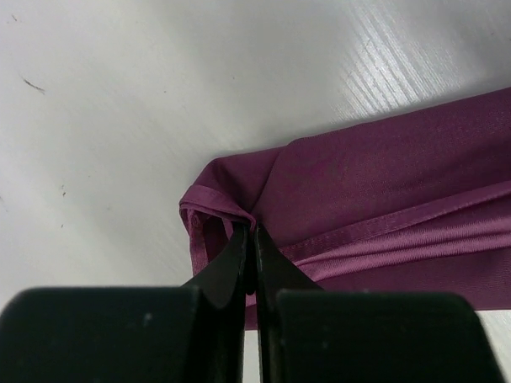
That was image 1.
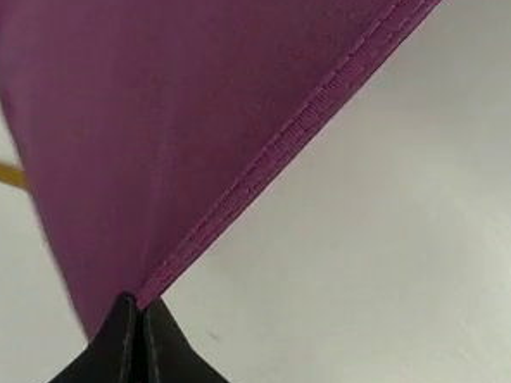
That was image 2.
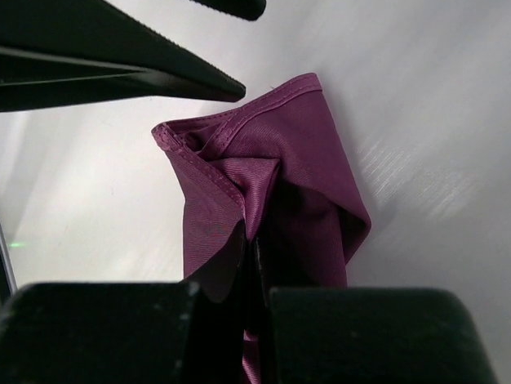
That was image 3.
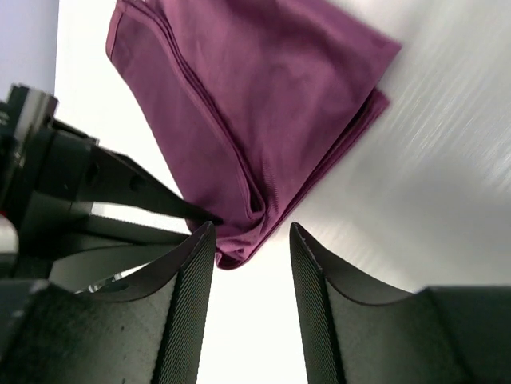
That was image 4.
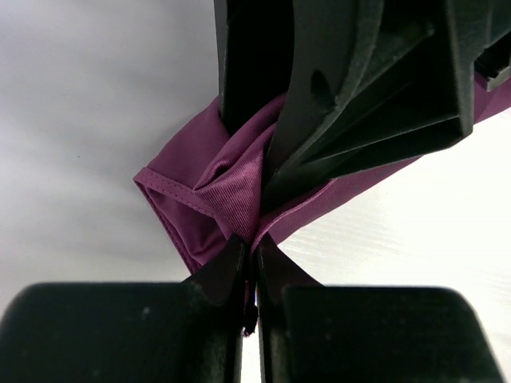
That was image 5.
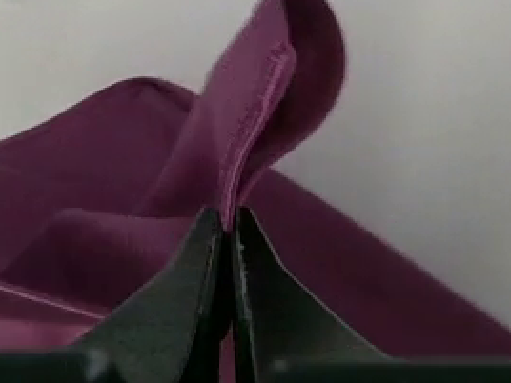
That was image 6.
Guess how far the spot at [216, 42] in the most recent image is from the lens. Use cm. 53.8 cm or so.
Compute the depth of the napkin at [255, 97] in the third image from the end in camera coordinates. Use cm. It's about 19.3 cm away.
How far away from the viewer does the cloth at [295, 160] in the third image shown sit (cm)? 11.6 cm from the camera.
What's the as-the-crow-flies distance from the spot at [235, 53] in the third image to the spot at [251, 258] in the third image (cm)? 11.4 cm or so.
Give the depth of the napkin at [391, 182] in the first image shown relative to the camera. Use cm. Roughly 14.0 cm.
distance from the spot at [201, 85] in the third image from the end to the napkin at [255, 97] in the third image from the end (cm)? ~5.8 cm
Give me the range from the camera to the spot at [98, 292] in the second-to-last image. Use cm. 3.4 cm.
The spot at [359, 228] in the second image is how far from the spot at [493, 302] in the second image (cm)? The distance is about 8.3 cm.
